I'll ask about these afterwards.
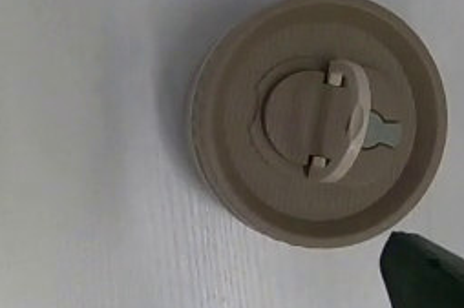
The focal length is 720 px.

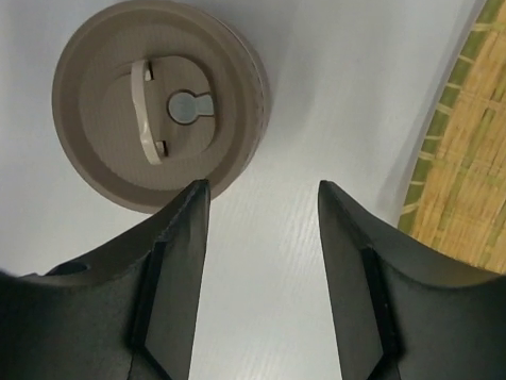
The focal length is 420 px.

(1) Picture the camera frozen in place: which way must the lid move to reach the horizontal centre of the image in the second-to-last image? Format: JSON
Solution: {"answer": "left"}
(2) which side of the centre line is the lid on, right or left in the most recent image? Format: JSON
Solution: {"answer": "left"}
